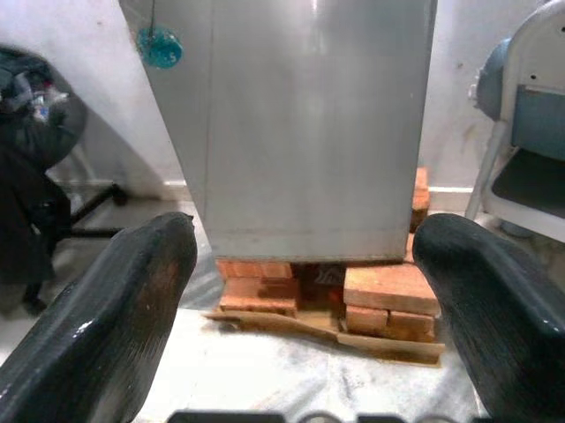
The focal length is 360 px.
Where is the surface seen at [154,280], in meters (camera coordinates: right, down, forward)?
(-0.027, 0.014, 0.072)

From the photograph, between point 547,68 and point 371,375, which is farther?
point 371,375

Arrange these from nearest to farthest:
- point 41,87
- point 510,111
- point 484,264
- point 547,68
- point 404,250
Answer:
1. point 484,264
2. point 547,68
3. point 510,111
4. point 404,250
5. point 41,87

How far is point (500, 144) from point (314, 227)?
40.1cm

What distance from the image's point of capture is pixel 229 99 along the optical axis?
0.594 m

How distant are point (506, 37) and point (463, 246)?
99.6 centimetres

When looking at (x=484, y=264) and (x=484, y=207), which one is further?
(x=484, y=207)

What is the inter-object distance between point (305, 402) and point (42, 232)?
81.7 centimetres

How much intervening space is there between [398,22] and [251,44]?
0.214m

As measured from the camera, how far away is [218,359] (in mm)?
917

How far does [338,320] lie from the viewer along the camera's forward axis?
37.03 inches

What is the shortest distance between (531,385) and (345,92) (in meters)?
0.554

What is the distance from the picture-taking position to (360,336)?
85.4 centimetres

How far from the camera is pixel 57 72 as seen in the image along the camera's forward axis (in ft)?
3.766

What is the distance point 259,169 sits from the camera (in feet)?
2.250

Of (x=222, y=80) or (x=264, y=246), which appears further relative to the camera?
(x=264, y=246)

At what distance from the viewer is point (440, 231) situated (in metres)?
0.094

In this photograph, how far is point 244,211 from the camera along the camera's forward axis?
76.4cm

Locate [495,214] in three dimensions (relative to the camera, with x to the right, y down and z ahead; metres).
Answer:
(0.409, 0.002, 0.688)

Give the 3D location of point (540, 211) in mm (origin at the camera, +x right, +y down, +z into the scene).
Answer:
(456, -3, 630)

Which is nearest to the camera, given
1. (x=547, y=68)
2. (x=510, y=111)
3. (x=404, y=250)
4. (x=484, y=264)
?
(x=484, y=264)

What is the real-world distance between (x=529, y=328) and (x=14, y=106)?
1152 mm

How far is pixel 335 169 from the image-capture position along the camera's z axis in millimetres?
664
